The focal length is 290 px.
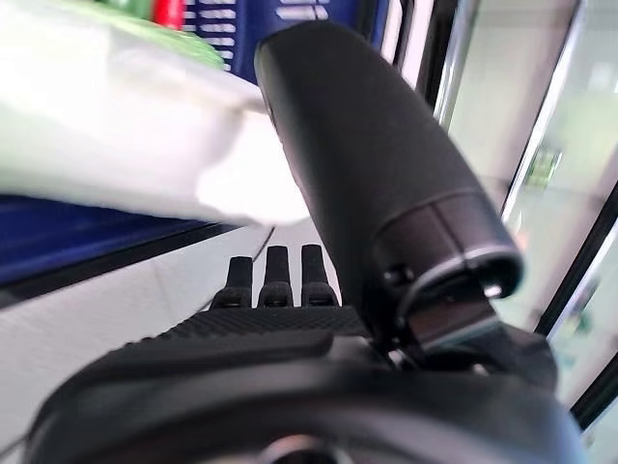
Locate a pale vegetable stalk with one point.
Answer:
[125, 145]

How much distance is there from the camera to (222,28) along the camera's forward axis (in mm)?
349

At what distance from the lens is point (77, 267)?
0.454 feet

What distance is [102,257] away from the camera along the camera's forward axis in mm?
147

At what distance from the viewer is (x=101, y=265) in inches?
5.79

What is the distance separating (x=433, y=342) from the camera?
0.053 metres

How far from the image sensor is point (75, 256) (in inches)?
5.46

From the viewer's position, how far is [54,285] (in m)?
0.132
